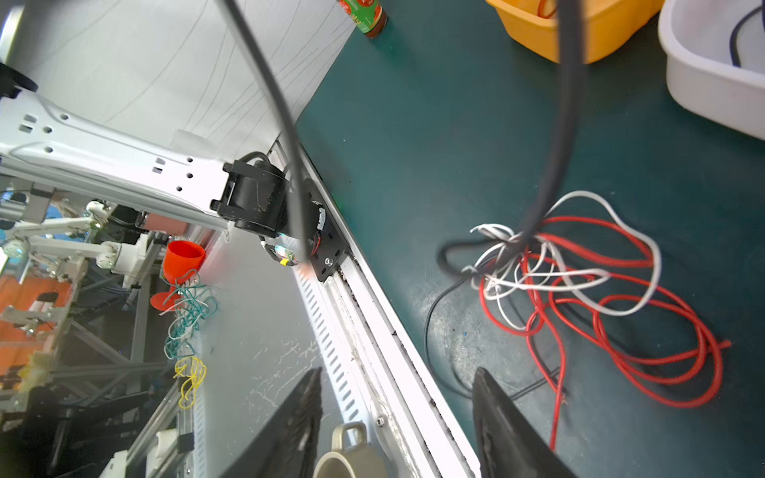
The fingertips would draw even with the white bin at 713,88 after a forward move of 12 centimeters.
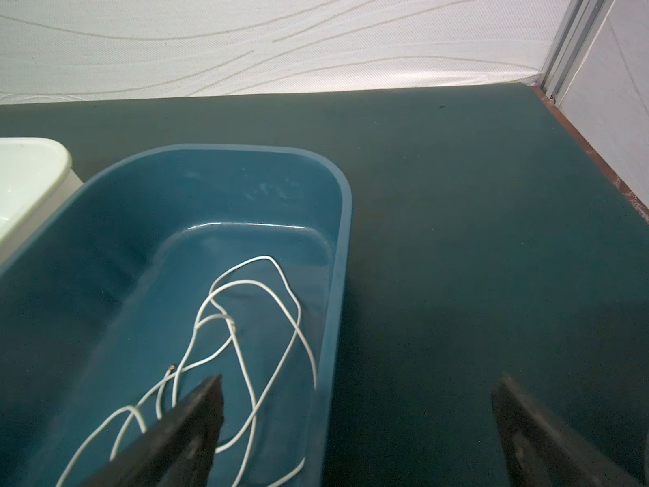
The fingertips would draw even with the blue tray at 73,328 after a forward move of 6 centimeters.
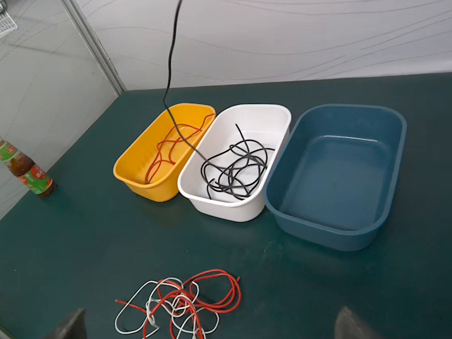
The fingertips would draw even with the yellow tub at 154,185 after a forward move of 38 centimeters.
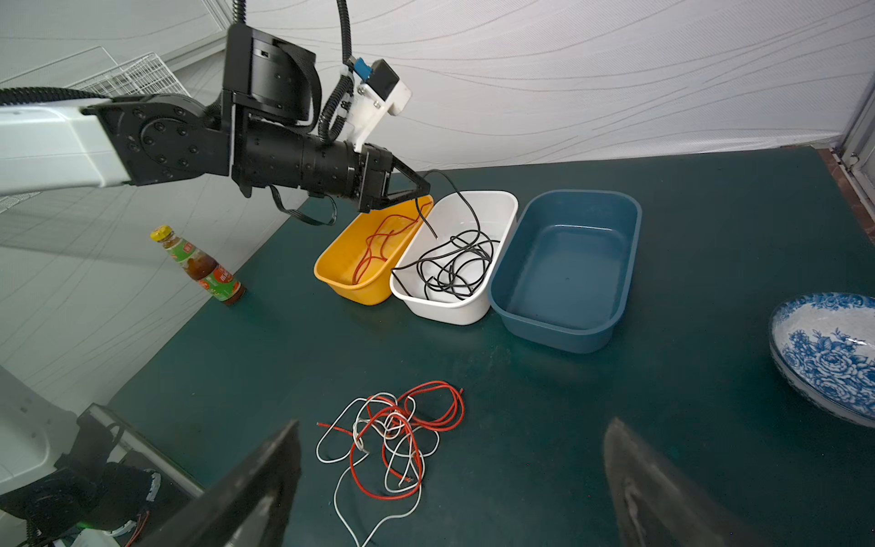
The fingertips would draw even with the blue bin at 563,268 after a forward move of 36 centimeters.
